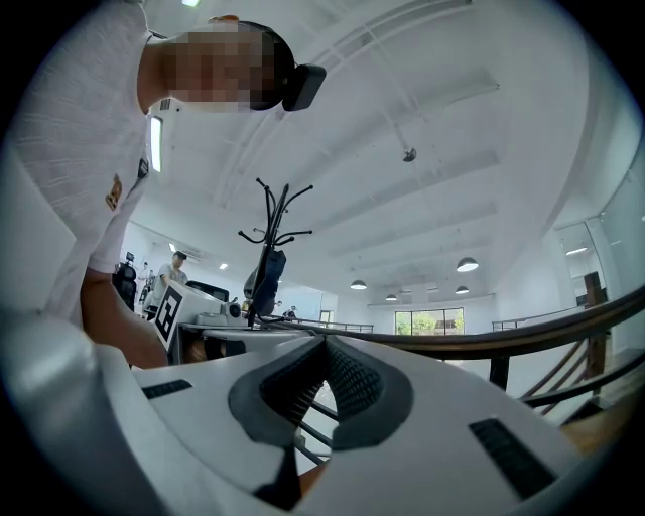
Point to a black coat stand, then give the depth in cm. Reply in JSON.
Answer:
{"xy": [273, 237], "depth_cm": 73.4}

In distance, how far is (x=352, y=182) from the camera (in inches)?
126.76

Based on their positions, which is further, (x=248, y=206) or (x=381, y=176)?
(x=248, y=206)

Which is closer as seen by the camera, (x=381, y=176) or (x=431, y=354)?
(x=431, y=354)

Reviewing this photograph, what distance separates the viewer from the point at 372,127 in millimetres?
2035

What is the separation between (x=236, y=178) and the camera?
3037 mm

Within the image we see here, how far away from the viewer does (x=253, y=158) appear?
2572mm

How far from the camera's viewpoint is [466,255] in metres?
4.501

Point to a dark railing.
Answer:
(544, 328)

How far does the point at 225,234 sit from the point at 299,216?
3.159m

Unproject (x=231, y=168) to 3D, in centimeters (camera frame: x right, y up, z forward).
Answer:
(-204.8, 204.9, 277.3)

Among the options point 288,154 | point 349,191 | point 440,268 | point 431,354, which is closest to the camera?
point 431,354

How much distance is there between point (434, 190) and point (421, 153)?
1.062 metres

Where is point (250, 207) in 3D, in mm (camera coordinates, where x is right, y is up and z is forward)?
(-2113, 1560, 4014)

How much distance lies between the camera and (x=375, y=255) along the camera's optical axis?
18.870ft

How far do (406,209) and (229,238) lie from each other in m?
6.208

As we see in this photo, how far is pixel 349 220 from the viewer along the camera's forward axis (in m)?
4.356

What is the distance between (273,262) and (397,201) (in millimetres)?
3800

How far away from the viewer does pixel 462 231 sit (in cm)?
370.3
